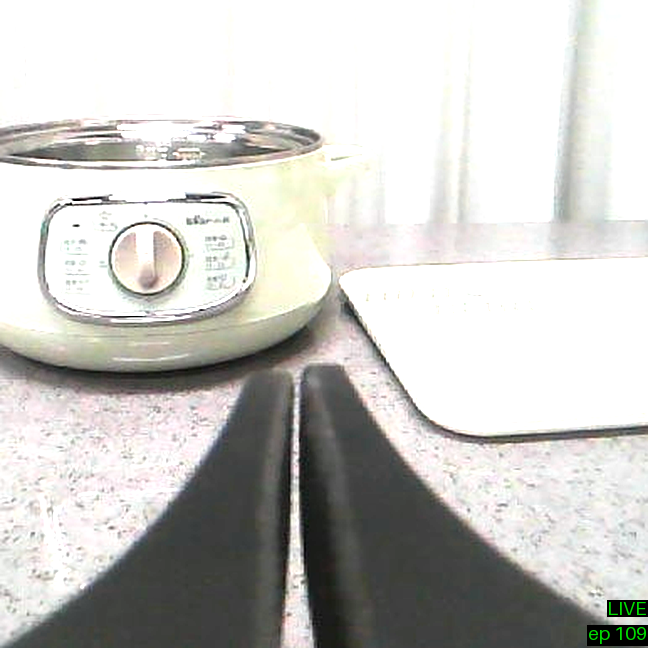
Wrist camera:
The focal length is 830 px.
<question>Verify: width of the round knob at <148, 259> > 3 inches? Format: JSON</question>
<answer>{"value": false}</answer>
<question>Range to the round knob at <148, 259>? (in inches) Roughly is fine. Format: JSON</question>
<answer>{"value_in": 17}</answer>
